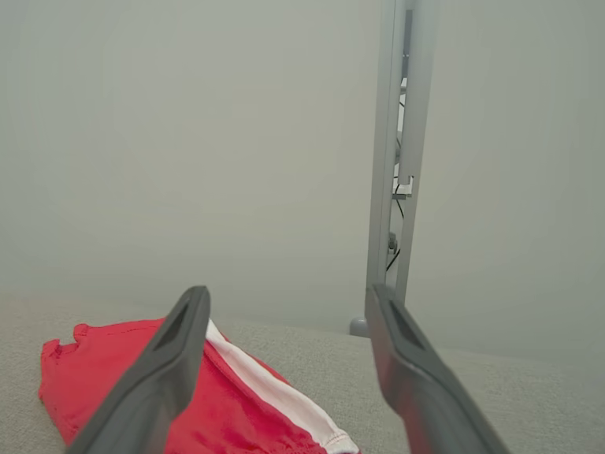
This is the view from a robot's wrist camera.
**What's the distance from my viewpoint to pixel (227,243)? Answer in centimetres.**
It's about 71.8 cm away.

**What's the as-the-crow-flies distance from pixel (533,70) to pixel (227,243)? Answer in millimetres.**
Somewhere around 548 mm.

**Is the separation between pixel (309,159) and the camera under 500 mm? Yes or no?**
No.

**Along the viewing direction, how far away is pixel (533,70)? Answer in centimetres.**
About 57.6 cm.

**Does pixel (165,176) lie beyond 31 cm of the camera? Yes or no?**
Yes.

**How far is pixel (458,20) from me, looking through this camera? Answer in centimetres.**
Around 59.0 cm.

